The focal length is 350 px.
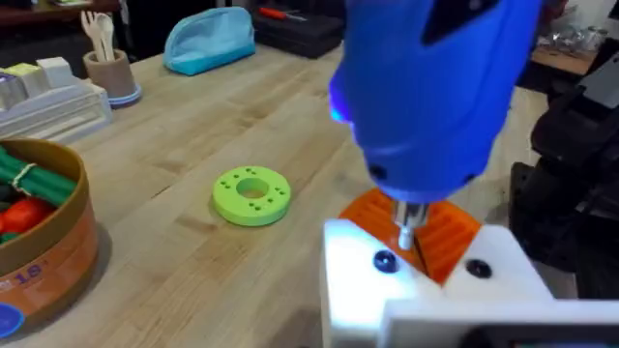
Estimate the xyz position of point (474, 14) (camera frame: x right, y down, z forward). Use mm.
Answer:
(45, -43, 94)

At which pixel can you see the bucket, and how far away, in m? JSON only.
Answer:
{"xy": [58, 169], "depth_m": 0.304}

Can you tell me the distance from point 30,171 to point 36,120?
0.21m

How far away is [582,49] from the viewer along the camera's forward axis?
4.533 ft

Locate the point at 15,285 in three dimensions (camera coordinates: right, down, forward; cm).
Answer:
(-19.2, 7.2, 23.3)

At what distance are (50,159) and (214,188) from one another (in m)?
0.15

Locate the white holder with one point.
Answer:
[436,289]

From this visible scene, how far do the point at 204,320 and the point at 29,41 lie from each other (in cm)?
258.8

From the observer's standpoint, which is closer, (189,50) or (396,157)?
(396,157)

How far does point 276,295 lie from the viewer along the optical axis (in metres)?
0.32

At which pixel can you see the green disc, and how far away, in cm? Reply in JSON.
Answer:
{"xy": [250, 196], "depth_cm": 41.4}

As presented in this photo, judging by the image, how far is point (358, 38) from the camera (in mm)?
108

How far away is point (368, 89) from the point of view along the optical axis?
0.11 m

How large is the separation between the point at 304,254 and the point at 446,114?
276 millimetres

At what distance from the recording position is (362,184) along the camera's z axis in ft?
1.53

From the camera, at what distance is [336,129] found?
57.5 cm

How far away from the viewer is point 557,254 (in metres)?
0.38

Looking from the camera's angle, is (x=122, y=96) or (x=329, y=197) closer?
(x=329, y=197)

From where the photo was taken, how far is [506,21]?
0.310 feet

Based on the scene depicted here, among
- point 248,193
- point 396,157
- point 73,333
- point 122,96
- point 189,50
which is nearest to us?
point 396,157
